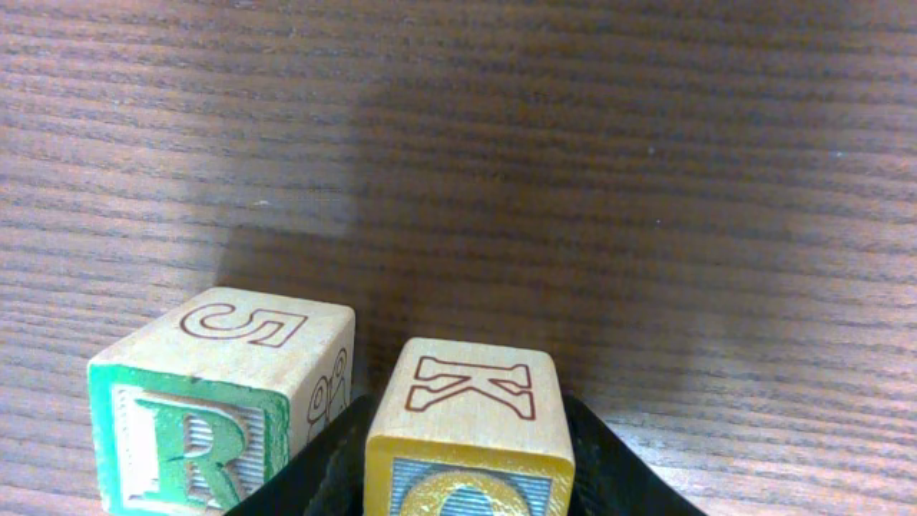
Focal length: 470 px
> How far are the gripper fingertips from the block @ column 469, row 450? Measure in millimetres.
31 mm
